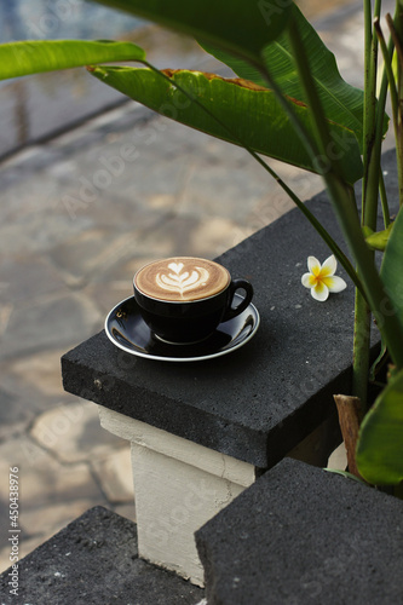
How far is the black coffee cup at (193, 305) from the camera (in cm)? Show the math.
Opposite edges: (133, 295), (253, 295)
Actual span: about 12.5 cm
Span in pixels = 253 - 133 = 120 px
Focal length: about 1460 px
Distance from the camera = focal length * actual span / span in pixels = 1460 * 12.5 / 120 = 152.1 cm
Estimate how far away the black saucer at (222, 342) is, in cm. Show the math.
Opposite edges: (104, 326), (255, 335)
Actual span: about 16.1 cm
Span in pixels = sqrt((255 - 104)^2 + (335 - 326)^2) = 151 px
Distance from the camera = focal length * actual span / span in pixels = 1460 * 16.1 / 151 = 155.7 cm
